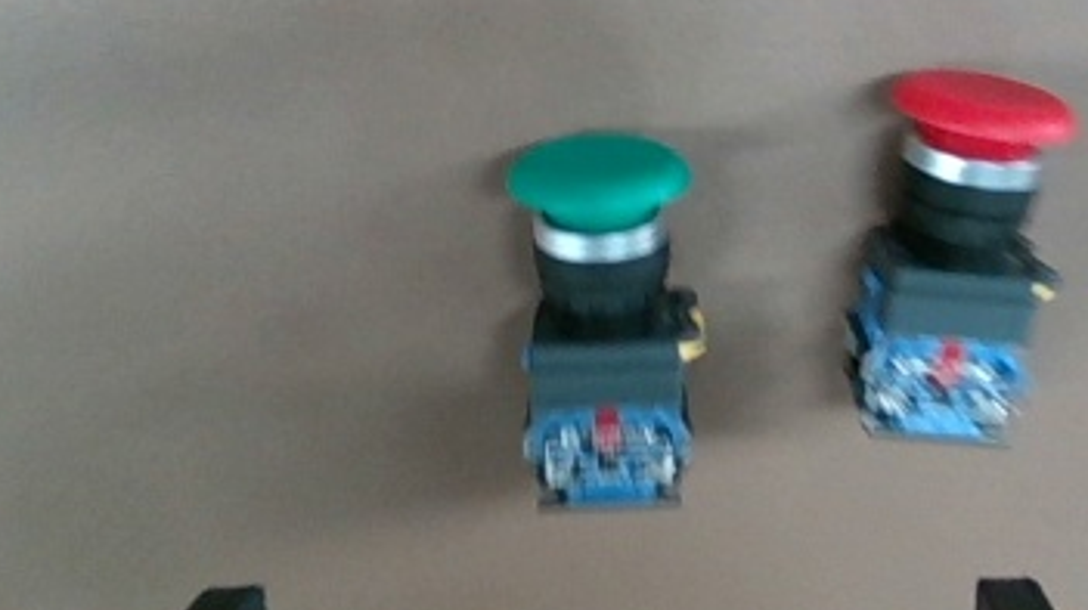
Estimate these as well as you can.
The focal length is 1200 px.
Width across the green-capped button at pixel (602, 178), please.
~3.7 cm.
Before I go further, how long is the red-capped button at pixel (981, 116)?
~3.7 cm.
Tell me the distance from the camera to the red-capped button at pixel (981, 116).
~24.1 cm.
